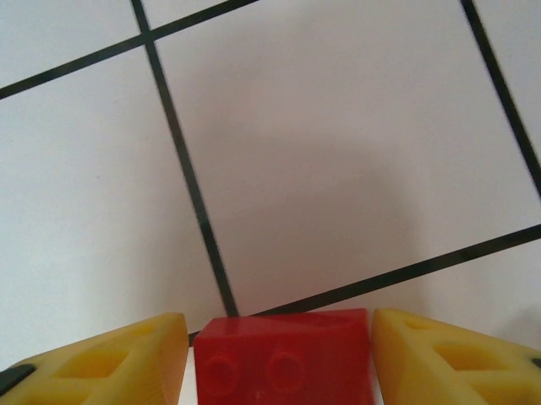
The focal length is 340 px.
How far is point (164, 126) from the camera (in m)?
0.11
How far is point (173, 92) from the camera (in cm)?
11.0
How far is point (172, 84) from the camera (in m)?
0.11
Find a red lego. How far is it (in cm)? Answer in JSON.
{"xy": [299, 359], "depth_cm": 7.9}
